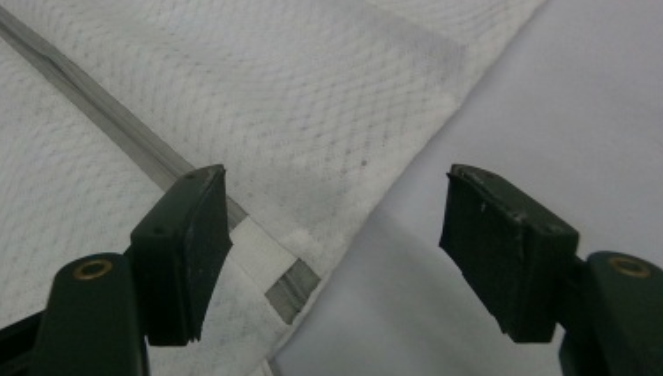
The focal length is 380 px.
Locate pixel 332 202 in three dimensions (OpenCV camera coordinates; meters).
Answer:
(0.000, 0.005, 0.136)

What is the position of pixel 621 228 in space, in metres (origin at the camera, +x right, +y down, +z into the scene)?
(0.101, 0.014, 0.137)

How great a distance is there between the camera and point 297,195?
0.137 m

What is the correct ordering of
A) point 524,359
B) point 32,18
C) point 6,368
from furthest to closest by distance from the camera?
1. point 32,18
2. point 524,359
3. point 6,368

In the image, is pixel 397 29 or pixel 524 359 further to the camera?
pixel 397 29

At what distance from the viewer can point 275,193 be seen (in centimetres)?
13.8

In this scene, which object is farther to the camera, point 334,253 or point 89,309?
point 334,253

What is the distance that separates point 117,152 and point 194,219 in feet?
0.320

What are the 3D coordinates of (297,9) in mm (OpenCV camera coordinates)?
(-16, -81, 172)

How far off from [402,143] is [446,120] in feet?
0.077

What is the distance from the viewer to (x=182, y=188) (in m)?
0.084

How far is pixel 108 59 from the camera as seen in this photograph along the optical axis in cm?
16.2

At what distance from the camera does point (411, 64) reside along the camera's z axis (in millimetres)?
158

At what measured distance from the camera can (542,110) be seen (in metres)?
0.154

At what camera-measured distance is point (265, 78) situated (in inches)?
6.14

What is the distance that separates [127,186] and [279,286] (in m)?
0.070

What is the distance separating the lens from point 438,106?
15.2cm

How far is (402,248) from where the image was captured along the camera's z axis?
0.139 metres

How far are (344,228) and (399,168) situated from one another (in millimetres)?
30

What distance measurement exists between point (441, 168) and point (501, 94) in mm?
42

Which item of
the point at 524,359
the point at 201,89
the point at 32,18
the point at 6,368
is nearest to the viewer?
the point at 6,368
